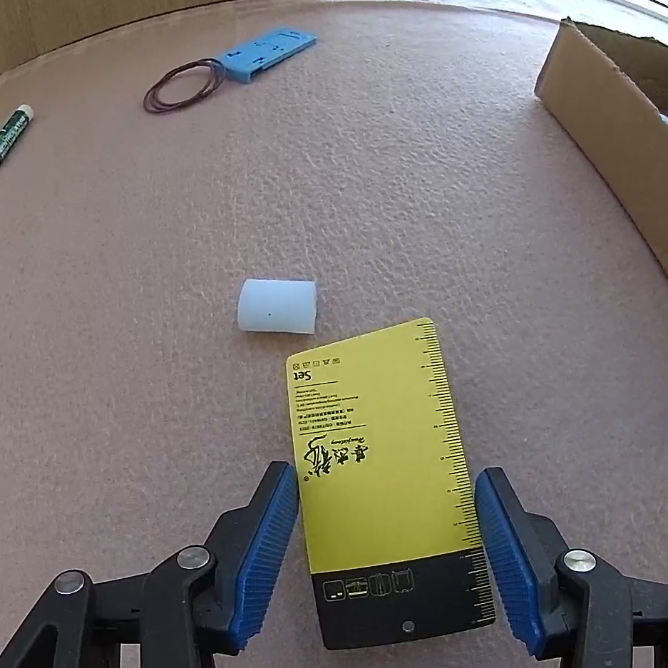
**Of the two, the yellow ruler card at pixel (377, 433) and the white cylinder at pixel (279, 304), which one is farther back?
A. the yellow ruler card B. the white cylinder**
B

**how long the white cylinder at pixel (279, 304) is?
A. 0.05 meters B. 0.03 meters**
B

